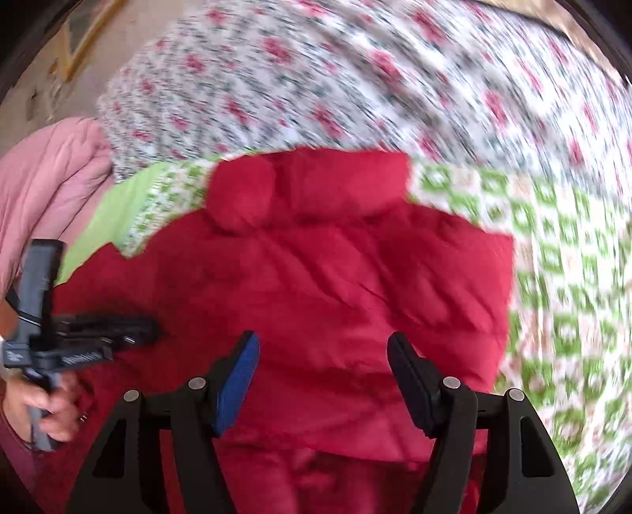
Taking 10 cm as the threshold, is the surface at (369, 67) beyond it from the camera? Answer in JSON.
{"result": true}

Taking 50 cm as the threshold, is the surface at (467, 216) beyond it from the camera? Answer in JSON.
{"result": false}

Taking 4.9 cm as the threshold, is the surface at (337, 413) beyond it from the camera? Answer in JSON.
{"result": true}

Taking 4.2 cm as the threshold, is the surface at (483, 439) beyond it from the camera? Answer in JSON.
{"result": true}

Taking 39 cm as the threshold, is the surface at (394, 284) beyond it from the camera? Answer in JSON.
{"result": false}

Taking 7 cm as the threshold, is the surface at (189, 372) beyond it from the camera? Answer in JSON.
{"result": true}

